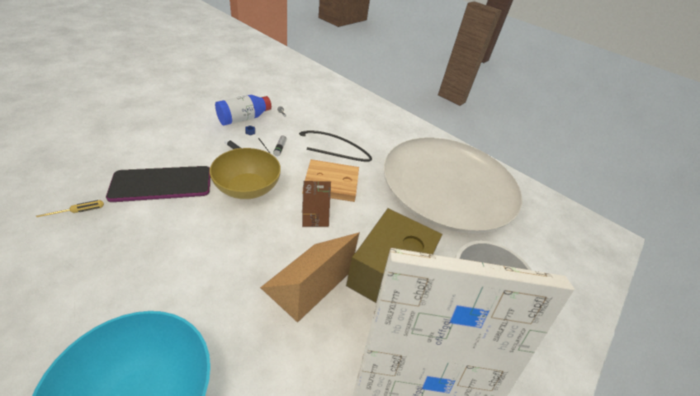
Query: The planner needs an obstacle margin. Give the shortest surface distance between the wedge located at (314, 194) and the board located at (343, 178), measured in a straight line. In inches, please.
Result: 1.2
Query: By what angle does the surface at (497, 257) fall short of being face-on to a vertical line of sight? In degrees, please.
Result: 87
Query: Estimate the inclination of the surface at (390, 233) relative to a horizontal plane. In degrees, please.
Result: 0
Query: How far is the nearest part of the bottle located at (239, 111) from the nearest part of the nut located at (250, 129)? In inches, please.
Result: 0.8
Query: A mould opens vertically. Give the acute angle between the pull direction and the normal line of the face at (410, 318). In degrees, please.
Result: 76
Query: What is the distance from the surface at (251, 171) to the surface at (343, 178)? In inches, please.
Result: 6.3
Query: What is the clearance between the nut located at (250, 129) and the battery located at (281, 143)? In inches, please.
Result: 2.0
